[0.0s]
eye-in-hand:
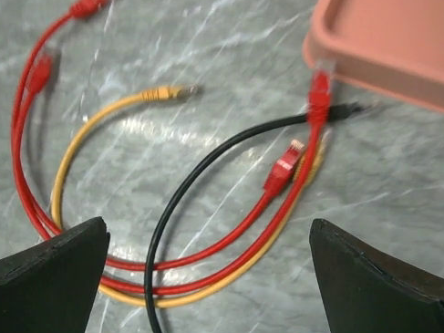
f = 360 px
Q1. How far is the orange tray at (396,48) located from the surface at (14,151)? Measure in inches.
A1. 12.1 in

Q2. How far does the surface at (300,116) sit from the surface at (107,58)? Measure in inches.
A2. 6.7 in

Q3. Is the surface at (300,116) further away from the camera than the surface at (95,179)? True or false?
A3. false

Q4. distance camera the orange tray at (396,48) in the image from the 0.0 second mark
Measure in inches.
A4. 9.4 in

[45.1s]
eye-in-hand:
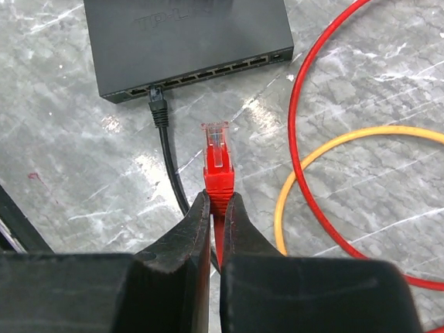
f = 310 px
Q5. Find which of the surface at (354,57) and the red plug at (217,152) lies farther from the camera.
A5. the surface at (354,57)

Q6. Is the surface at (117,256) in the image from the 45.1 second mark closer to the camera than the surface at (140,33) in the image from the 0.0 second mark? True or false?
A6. true

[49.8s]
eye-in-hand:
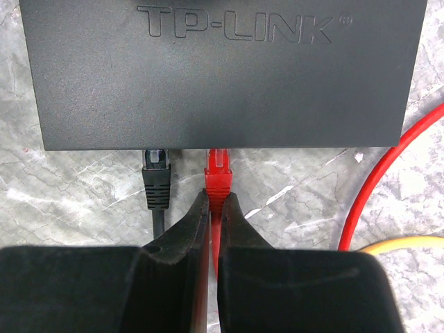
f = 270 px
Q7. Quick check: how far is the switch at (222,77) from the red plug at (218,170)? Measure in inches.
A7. 1.7 in

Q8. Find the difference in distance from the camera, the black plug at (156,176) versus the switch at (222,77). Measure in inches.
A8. 0.9 in

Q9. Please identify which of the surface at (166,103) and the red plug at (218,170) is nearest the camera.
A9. the surface at (166,103)

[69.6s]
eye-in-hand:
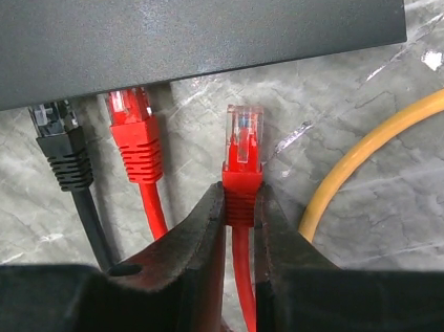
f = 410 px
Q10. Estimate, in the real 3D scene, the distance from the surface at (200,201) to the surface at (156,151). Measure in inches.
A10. 1.2 in

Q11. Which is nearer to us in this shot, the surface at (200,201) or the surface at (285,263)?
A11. the surface at (285,263)

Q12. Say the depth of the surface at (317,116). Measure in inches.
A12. 5.4 in

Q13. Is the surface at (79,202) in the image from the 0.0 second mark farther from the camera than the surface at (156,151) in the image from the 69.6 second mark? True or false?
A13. true

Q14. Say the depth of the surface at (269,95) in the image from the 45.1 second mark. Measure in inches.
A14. 9.8 in

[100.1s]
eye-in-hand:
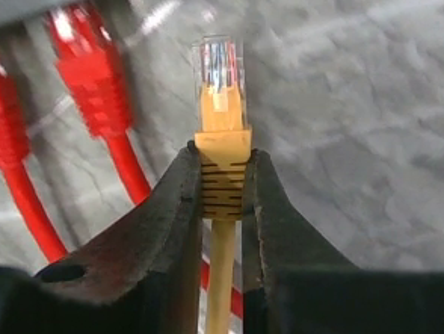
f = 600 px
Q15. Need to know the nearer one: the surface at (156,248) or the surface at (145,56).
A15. the surface at (156,248)

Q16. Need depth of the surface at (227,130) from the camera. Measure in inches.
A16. 5.3 in

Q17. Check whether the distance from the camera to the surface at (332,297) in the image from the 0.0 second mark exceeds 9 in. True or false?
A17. false

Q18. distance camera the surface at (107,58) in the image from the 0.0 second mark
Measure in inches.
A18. 12.2 in

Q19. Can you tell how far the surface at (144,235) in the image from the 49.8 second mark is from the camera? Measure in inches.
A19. 6.0 in

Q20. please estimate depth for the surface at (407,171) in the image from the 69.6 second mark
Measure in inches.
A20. 5.3 in

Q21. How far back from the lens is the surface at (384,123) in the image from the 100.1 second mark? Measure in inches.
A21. 6.0 in

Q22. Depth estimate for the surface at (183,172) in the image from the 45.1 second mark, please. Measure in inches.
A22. 10.2 in

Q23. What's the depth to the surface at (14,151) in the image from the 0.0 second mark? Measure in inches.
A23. 12.0 in

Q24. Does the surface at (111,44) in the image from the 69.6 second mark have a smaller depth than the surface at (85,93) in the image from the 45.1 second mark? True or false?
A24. true

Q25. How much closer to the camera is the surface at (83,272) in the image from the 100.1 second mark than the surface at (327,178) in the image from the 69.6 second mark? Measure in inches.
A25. 2.6 in

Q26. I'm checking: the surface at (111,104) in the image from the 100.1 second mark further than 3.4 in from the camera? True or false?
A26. true

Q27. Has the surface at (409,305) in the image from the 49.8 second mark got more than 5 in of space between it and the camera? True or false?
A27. true

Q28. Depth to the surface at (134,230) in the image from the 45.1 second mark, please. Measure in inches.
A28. 10.4 in

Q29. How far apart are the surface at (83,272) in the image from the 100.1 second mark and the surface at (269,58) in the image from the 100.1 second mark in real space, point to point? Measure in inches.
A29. 3.5 in

